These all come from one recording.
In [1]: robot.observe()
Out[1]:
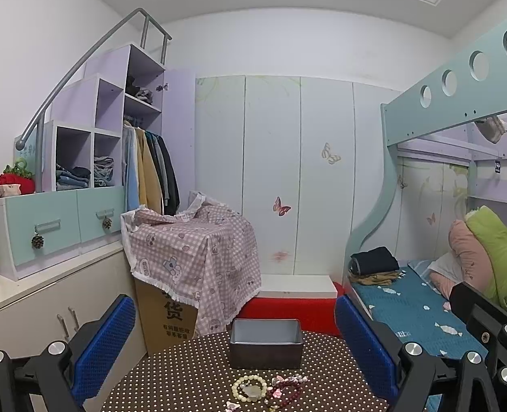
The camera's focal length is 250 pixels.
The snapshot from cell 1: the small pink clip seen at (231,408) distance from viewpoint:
1.0 ft
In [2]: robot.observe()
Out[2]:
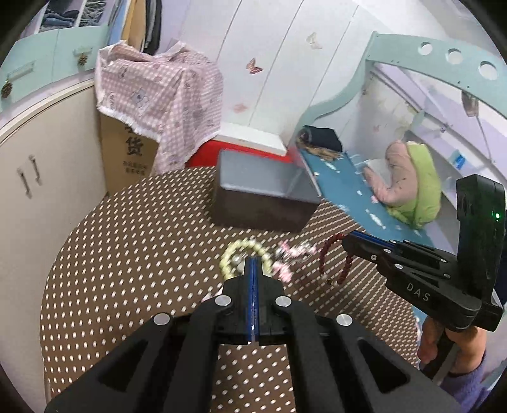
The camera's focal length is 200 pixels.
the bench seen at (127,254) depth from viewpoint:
0.6 ft
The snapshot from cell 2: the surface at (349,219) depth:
1.3 ft
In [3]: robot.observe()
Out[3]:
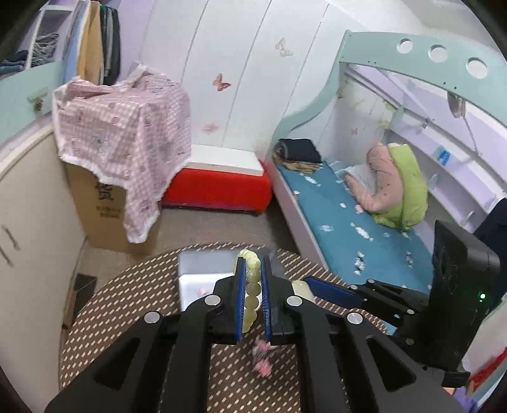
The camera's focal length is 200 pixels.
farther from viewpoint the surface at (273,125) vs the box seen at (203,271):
the surface at (273,125)
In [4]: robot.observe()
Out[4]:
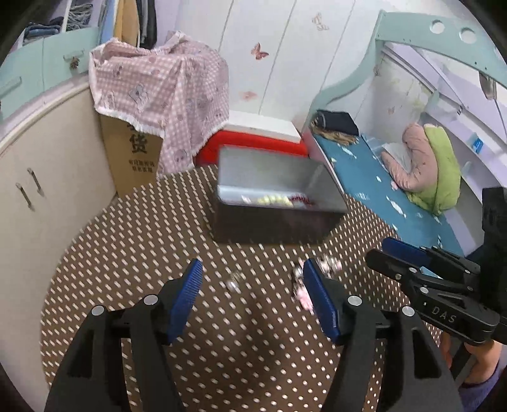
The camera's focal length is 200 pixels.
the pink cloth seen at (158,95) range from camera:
1.8 ft
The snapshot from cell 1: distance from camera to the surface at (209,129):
5.8 ft
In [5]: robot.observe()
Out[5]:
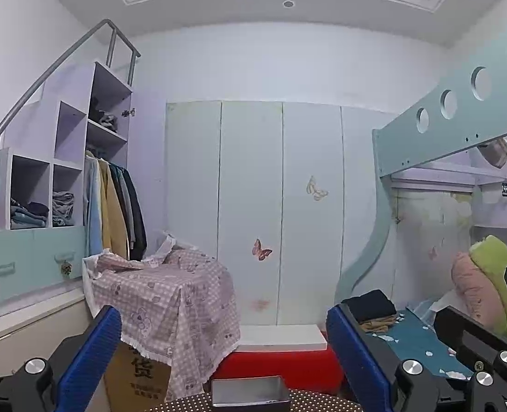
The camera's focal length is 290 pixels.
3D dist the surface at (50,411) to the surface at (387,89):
7.6 ft
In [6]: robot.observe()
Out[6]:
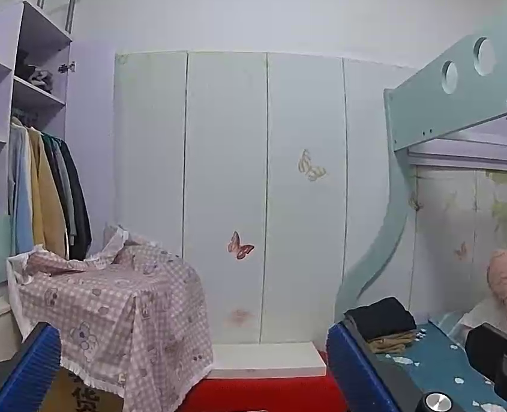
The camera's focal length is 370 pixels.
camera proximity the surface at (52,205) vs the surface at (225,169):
the surface at (52,205)
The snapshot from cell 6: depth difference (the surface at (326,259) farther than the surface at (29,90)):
1.6 ft
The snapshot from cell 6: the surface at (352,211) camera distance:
6.0 ft
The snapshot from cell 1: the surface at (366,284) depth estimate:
4.7 ft
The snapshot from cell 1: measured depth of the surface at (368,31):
5.2 ft
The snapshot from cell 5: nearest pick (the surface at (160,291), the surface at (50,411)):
the surface at (50,411)
